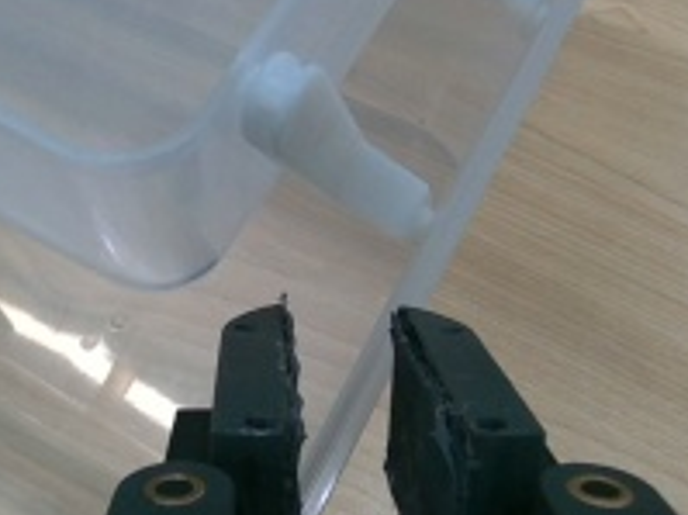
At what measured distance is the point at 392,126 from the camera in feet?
0.85

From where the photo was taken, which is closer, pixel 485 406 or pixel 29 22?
pixel 485 406

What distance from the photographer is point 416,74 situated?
0.891 feet

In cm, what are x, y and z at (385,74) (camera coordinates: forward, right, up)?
(27.0, 1.4, 6.3)

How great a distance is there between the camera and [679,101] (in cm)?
27.4

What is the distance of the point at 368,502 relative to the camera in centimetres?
19.6

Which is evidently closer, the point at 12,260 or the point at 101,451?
the point at 101,451

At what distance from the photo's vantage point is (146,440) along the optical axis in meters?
0.20

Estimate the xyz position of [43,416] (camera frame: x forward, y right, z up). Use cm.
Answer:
(20.0, -8.4, -4.4)

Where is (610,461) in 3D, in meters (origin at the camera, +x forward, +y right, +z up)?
(0.208, 0.072, -0.056)

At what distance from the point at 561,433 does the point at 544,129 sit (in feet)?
0.35

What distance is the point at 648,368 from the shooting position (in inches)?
8.77

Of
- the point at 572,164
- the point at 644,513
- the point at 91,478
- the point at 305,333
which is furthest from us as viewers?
the point at 572,164

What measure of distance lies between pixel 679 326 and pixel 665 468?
4.4 centimetres

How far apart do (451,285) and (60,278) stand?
0.388 feet

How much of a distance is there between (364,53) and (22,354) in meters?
0.15

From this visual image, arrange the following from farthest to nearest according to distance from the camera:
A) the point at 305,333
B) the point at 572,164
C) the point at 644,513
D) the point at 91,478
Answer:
the point at 572,164, the point at 305,333, the point at 91,478, the point at 644,513

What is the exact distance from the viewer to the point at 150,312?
21.8cm

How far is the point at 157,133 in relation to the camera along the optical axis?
0.25 m

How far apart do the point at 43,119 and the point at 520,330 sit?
169mm

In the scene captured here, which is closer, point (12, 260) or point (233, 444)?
point (233, 444)

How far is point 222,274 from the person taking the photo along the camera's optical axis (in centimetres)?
22.6

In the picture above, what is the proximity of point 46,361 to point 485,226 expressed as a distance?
0.14 metres
